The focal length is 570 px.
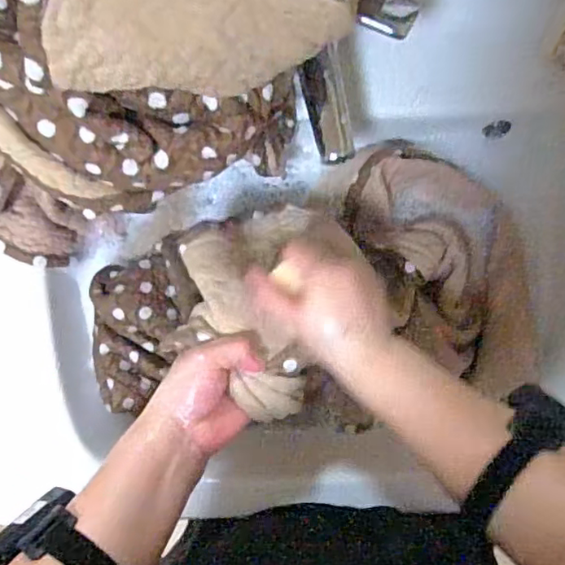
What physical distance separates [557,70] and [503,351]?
27.3 centimetres

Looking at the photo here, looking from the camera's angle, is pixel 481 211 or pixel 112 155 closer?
pixel 112 155

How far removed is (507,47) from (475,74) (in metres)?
0.035

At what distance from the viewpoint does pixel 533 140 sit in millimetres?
594

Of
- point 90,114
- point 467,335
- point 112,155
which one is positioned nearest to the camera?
point 90,114

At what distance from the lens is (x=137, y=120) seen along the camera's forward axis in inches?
16.58

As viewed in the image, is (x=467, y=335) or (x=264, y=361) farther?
(x=467, y=335)

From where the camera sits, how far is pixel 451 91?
593 millimetres

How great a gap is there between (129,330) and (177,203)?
15.0 centimetres

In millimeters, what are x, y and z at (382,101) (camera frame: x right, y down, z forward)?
(101, -171, 596)

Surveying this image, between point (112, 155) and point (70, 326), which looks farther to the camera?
point (70, 326)

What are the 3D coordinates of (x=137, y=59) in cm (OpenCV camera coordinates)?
(-8.0, -12.1, 36.1)

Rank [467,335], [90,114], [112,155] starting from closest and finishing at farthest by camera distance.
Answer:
1. [90,114]
2. [112,155]
3. [467,335]

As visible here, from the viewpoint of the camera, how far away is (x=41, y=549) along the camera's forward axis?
0.353m

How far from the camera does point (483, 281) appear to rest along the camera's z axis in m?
0.602

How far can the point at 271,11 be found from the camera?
357 mm

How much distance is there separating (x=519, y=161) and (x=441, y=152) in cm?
7.9

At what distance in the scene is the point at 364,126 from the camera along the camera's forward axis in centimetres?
60.5

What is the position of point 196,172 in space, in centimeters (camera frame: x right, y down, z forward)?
(-6.0, -7.4, 43.9)

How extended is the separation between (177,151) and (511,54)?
355 millimetres

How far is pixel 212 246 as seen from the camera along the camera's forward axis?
19.52 inches

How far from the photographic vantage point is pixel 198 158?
43.2cm

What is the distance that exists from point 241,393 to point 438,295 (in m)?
0.250
